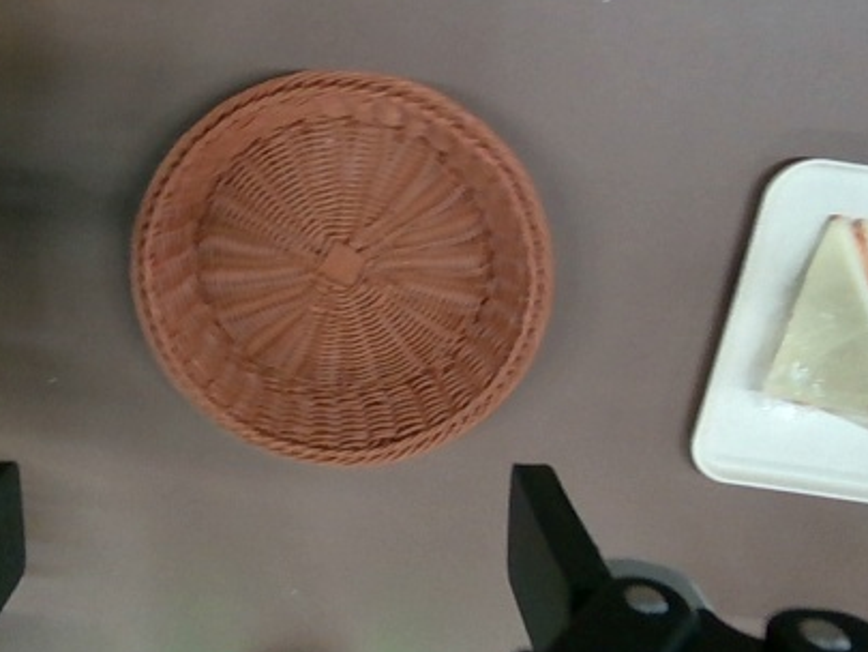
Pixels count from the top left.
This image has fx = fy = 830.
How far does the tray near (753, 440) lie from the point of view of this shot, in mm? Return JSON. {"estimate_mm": 653}
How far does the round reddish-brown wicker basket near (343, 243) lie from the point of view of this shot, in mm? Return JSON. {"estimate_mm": 614}
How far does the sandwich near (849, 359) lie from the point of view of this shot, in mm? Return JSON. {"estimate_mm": 604}
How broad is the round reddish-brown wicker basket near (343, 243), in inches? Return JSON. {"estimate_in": 11.5}
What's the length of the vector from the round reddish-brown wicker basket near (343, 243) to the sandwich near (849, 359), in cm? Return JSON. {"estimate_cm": 37.9}
